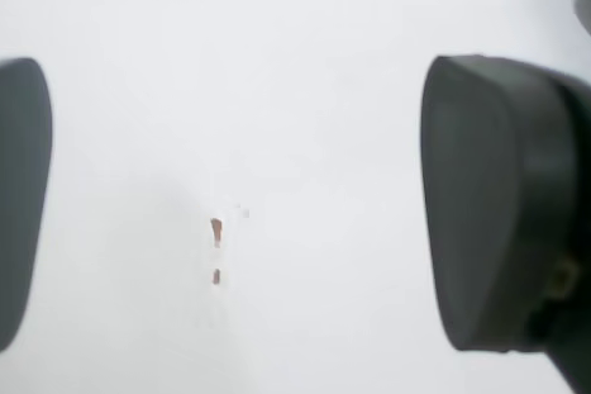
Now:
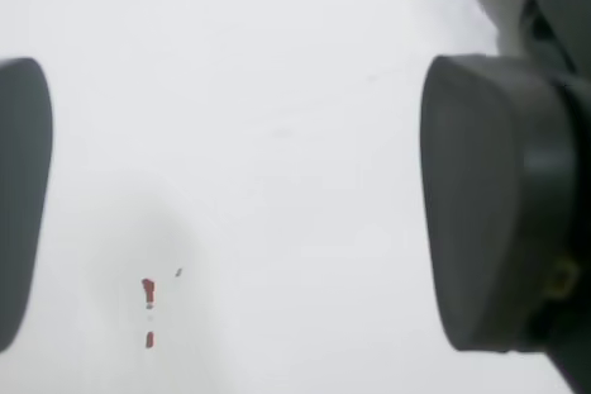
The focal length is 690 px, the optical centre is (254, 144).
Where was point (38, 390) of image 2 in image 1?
[106, 314]
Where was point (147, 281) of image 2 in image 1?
[215, 221]
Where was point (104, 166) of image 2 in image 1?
[174, 105]
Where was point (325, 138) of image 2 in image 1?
[396, 90]
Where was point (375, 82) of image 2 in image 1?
[448, 38]
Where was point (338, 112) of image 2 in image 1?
[410, 64]
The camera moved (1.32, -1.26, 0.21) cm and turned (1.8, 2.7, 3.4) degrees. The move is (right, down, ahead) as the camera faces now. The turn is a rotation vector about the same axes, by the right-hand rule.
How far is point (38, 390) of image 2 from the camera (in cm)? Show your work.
In image 1: (106, 314)
Lens distortion: small
Without the rotation = (106, 314) rotated by (-1.8, -2.7, -3.4) degrees = (81, 349)
Shift in x = 81 − 38 = 43 px
Pixels from centre = 81 − 254 = -173 px
Depth = (focal length × move right − pixels from centre × move ahead) ÷ shift = (690 × 1.32 − (-173) × 0.21) ÷ 43 = (910.8 − (-36.33)) ÷ 43 = 947.13 ÷ 43 = 22.0 cm
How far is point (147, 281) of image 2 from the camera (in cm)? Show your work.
In image 1: (215, 221)
Lens distortion: small
Without the rotation = (215, 221) rotated by (-1.8, -2.7, -3.4) degrees = (187, 247)
Shift in x = 187 − 147 = 40 px
Pixels from centre = 187 − 254 = -67 px
Depth = (focal length × move right − pixels from centre × move ahead) ÷ shift = (690 × 1.32 − (-67) × 0.21) ÷ 40 = (910.8 − (-14.07)) ÷ 40 = 924.87 ÷ 40 = 23.1 cm
